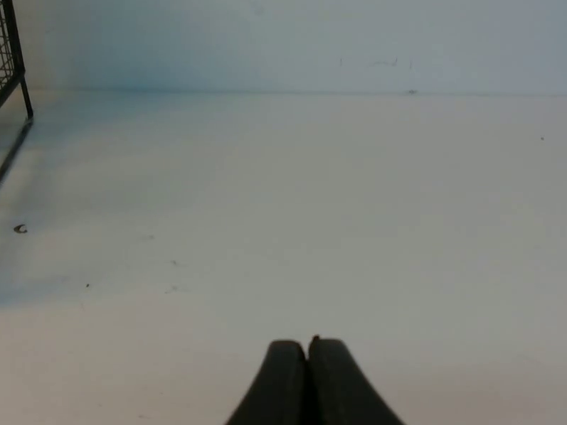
1. Range to pixel (232, 216)? Spell it out.
Fifty-two centimetres.
2. Check which of pixel (563, 313) and pixel (14, 394) is farther from the camera.
Pixel (563, 313).
3. I want the one farther from the camera, pixel (312, 377) or pixel (375, 360).
Pixel (375, 360).
4. the camera and pixel (380, 337) more than 30 centimetres apart?
Yes.
